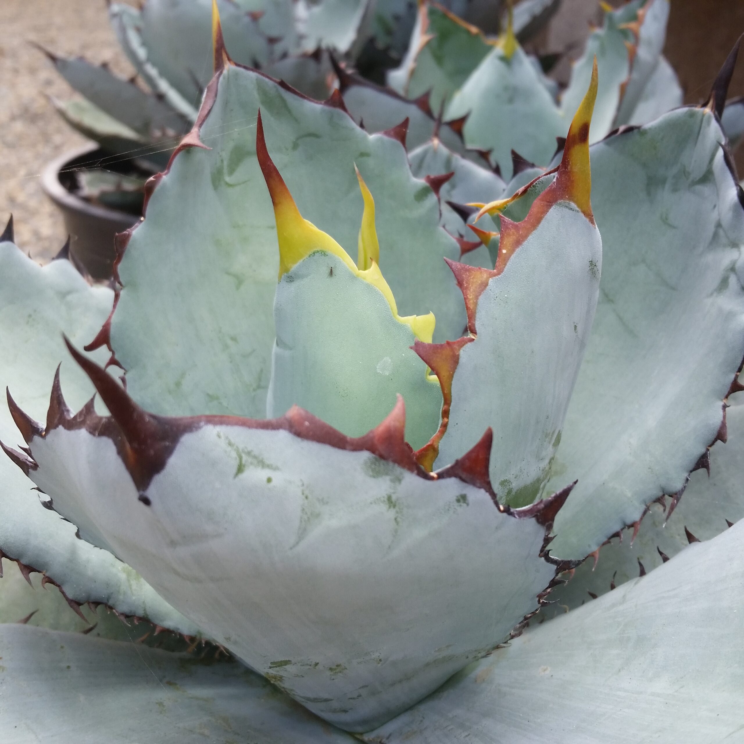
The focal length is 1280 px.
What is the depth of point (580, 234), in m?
0.46
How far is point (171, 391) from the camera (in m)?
0.55
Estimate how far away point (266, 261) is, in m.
0.57
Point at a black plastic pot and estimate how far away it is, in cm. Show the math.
Position in the image: (85, 214)
Endpoints: (64, 154), (109, 277)
Apparent size = √((109 - 64)² + (277 - 154)²) = 131 px
Real size ≈ 12.0 cm
Distance from the camera = focal length · real size / apparent size = 1280 · 12.0 / 131 = 117.3 cm
